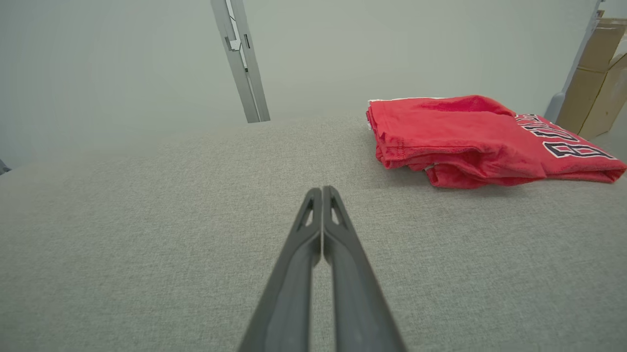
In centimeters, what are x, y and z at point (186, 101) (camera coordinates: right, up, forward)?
(-39.3, 23.0, 74.5)

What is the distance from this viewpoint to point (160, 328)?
17.7 cm

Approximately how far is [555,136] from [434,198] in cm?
17.7

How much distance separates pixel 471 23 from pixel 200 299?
86.0cm

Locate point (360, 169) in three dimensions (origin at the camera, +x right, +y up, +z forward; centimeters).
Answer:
(5.7, 0.7, 29.1)

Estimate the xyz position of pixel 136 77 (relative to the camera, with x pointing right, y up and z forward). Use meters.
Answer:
(-0.522, 0.291, 0.697)

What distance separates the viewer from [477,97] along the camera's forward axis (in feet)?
0.918

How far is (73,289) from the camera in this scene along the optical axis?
207 mm

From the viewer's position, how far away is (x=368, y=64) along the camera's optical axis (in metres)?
0.694

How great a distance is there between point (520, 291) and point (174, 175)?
15.09 inches

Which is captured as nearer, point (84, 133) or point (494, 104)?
point (494, 104)

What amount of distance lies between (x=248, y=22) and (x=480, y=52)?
0.659 metres

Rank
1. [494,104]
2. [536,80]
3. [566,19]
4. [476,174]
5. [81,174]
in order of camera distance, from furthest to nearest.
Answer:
1. [536,80]
2. [566,19]
3. [81,174]
4. [494,104]
5. [476,174]

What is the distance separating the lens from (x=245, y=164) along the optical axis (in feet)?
1.084

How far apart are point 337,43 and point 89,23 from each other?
0.670 m

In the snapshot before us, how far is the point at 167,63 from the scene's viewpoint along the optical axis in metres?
0.679

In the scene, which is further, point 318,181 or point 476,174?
point 318,181

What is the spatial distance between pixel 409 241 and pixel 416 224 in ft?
0.071

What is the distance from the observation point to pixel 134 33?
24.85 inches

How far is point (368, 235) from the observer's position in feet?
0.711

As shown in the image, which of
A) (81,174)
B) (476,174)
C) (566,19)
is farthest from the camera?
(566,19)

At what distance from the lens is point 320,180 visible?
0.281 m
